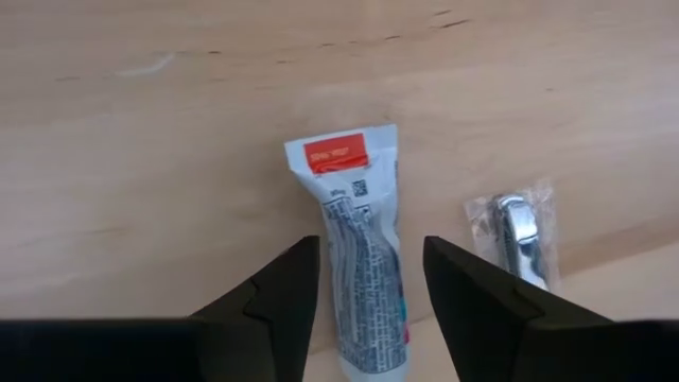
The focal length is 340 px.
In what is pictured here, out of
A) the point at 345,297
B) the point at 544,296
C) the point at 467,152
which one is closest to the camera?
the point at 544,296

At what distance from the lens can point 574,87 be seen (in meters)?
0.140

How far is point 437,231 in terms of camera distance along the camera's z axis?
134mm

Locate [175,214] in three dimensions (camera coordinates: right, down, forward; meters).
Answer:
(-0.053, 0.007, 0.109)

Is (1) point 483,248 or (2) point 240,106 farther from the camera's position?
(1) point 483,248

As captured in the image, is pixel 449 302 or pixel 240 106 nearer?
pixel 449 302

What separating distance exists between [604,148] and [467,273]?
0.390 feet

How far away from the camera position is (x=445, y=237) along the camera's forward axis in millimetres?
135

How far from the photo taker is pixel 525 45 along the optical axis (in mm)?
131

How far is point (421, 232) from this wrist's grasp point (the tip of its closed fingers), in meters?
0.031

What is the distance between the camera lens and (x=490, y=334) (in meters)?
0.067

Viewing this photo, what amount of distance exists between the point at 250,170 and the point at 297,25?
0.049m

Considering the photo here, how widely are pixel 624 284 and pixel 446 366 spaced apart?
0.099 m

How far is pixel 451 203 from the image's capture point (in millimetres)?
134

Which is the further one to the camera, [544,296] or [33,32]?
[33,32]

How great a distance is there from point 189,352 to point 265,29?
100mm

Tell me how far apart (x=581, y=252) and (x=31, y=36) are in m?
0.215

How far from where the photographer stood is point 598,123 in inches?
5.75

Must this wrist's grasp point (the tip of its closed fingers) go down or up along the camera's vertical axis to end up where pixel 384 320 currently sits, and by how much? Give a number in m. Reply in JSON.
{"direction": "down", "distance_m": 0.020}

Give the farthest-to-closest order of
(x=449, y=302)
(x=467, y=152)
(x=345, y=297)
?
(x=467, y=152), (x=345, y=297), (x=449, y=302)

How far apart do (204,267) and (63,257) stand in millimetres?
41

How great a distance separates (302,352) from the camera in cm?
8.4

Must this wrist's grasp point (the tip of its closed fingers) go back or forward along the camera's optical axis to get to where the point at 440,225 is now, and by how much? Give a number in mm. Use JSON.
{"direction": "forward", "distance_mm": 25}

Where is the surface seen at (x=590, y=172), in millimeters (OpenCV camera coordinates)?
(108, -9, 149)

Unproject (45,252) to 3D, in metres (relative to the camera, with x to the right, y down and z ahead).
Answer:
(-0.089, 0.017, 0.102)

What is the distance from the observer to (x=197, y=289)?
0.115 meters

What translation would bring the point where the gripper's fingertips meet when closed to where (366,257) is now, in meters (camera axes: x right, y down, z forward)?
(-0.003, 0.000, -0.008)
